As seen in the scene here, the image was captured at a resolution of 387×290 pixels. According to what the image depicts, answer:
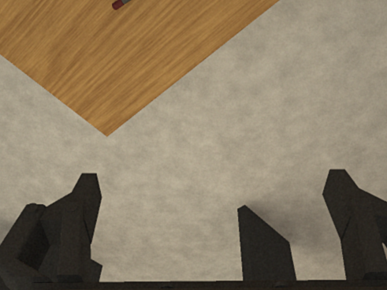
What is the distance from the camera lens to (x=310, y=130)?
4.058ft

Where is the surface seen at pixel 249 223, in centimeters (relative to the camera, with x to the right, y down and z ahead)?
(20.6, 28.9, 141.6)

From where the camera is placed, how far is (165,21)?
394 millimetres

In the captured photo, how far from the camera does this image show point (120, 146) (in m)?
1.301

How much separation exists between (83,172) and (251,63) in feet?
2.349

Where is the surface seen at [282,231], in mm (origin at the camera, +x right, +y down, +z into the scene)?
(354, 348, 1569)

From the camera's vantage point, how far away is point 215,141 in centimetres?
127.6

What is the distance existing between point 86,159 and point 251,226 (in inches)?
25.35

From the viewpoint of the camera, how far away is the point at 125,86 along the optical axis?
1.461ft

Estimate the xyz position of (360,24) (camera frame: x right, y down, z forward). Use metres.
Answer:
(0.432, -0.311, 1.012)

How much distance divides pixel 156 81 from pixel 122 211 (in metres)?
1.158

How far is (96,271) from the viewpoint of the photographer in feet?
5.655

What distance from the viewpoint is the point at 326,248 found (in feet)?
5.360

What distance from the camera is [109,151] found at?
131.8cm

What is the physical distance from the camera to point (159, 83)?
1.449ft

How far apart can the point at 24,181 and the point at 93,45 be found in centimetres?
116.9
